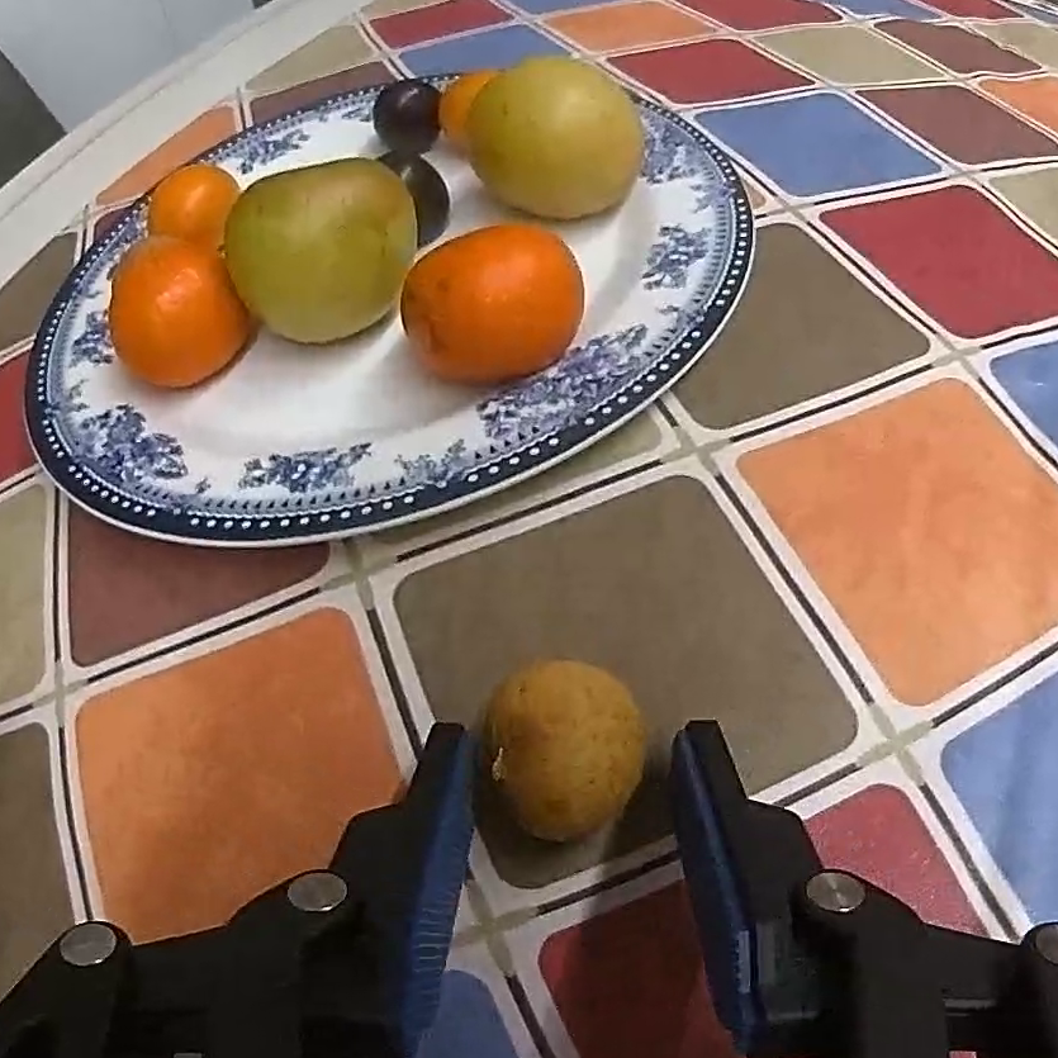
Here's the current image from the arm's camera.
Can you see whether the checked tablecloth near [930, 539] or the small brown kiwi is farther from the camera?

the checked tablecloth

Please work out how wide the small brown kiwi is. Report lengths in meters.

approx. 0.025m

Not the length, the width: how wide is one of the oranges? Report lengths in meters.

approx. 0.040m

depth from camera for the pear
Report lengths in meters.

approx. 0.165m

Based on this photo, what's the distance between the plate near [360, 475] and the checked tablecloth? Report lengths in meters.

approx. 0.118m

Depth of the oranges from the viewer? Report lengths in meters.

approx. 0.155m

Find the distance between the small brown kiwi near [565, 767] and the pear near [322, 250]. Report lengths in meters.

approx. 0.127m

